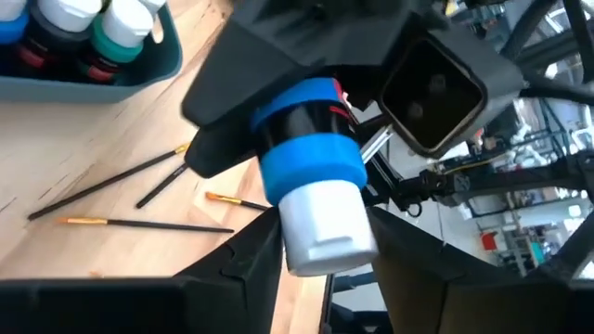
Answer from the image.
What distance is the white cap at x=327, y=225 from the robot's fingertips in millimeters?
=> The gap is 23 millimetres.
